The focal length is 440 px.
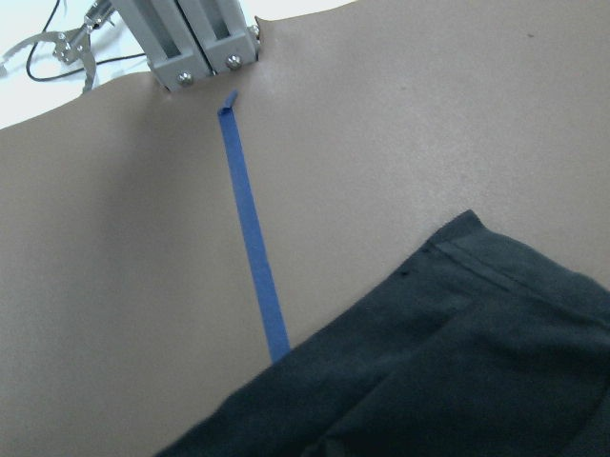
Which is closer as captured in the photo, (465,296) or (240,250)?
(465,296)

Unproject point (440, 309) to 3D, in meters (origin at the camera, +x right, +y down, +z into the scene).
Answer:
(0.060, 0.037, 0.196)

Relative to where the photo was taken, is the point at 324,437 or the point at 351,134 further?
the point at 351,134

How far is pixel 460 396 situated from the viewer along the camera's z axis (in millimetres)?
178

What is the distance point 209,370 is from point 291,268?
6.2 centimetres

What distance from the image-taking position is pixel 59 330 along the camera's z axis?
233mm

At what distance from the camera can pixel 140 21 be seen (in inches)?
9.58

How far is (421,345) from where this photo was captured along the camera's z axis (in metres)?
0.190

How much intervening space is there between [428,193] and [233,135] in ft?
0.394

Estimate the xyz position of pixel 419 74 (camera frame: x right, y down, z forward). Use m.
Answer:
(0.067, -0.090, 0.260)

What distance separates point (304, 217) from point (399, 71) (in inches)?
4.28

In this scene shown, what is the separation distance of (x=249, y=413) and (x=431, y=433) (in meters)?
0.074

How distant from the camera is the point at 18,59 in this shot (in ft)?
1.717

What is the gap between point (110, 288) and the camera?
23.9cm

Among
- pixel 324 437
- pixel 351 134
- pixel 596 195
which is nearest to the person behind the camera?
pixel 324 437

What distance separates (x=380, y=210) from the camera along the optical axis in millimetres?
226

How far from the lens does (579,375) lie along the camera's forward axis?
0.172 m

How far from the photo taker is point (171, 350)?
216mm

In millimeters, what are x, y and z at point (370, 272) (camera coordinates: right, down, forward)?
(31, 22, 213)

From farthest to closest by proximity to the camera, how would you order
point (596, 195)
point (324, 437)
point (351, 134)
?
point (351, 134), point (596, 195), point (324, 437)

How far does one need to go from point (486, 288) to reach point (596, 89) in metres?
0.129
